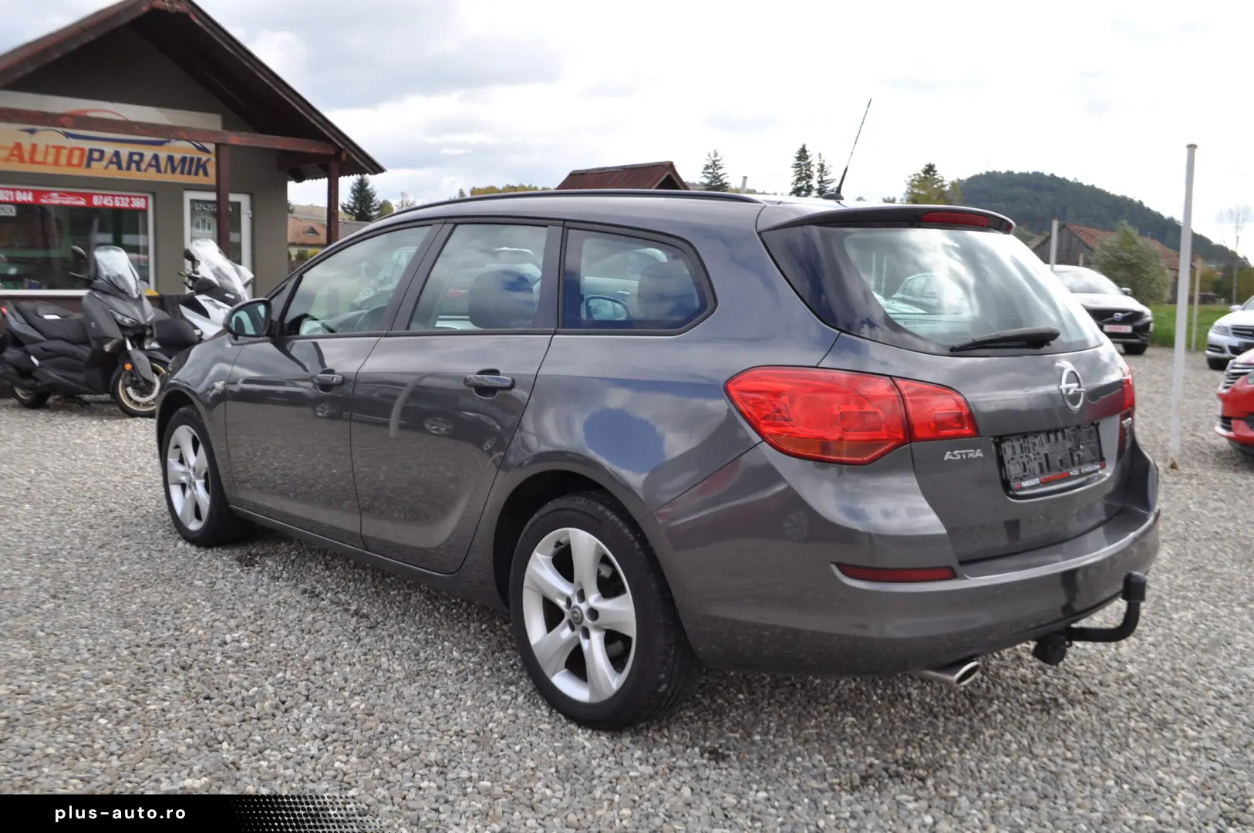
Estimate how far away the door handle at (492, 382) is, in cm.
337.3
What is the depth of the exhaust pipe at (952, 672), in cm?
285.0
